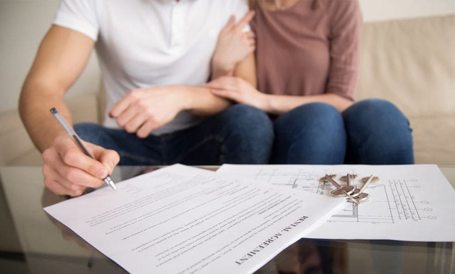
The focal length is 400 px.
Prompt: What's farther from the viewpoint: point column 336, row 222 or the pen @ column 78, row 140?
Response: the pen @ column 78, row 140

Prompt: How far from the camera would you say the key @ column 341, row 189 is (millimetres)? No need to be exact.
Response: 493 millimetres

Prompt: Estimate the camera's range to point column 326, row 210. Measure in millimetres. No need to be exact.
Response: 453 millimetres

Prompt: Point column 104, row 172 is how far from the camera (millimetres)? No need to be exact.
Response: 523 millimetres

Prompt: depth of point column 374, row 226
Measure in millimetres. No need to be exact.
Response: 429 millimetres

Prompt: For the log: distance between the key @ column 341, row 189 and the pen @ column 78, row 140 (millimetres)? No need to be exact.
Response: 345 millimetres

